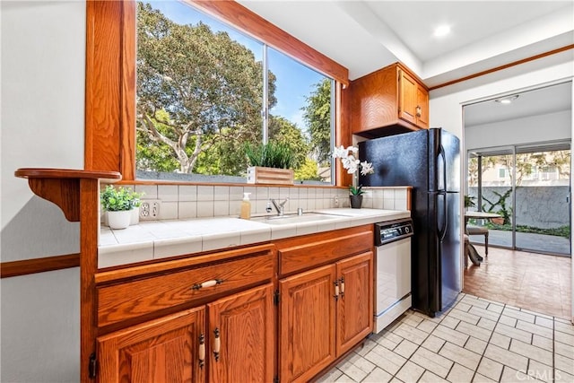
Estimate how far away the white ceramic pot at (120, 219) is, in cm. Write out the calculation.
Edge pixels: (106, 219), (131, 219)
Actual span ~ 10.9 cm
Apparent span = 131 - 106 = 25 px
Focal length ~ 240 px
Depth = focal length * actual span / apparent span = 240 * 10.9 / 25 = 104.6 cm
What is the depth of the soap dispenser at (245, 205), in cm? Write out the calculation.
Edge pixels: (246, 192), (245, 219)
Actual span ~ 17.7 cm
Apparent span = sqrt((246 - 245)**2 + (219 - 192)**2) = 27 px
Depth = focal length * actual span / apparent span = 240 * 17.7 / 27 = 157.3 cm
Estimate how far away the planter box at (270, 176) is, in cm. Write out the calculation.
Edge pixels: (247, 174), (293, 176)
Actual span ~ 34.9 cm
Apparent span = sqrt((293 - 247)**2 + (176 - 174)**2) = 46 px
Depth = focal length * actual span / apparent span = 240 * 34.9 / 46 = 182.1 cm
